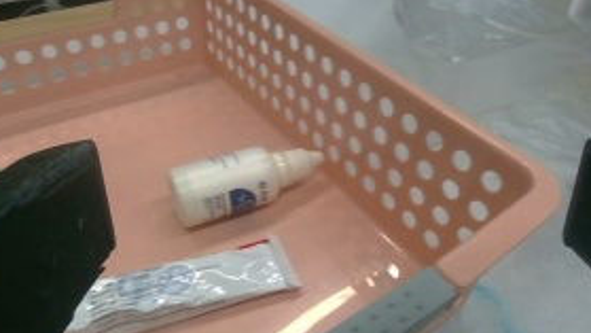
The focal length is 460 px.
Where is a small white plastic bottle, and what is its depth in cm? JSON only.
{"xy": [231, 181], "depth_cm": 22.8}
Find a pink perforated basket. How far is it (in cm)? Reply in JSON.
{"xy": [204, 75], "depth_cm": 34.9}
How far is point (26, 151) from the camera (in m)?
0.274
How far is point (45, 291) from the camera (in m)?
0.066
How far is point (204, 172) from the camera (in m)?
0.226
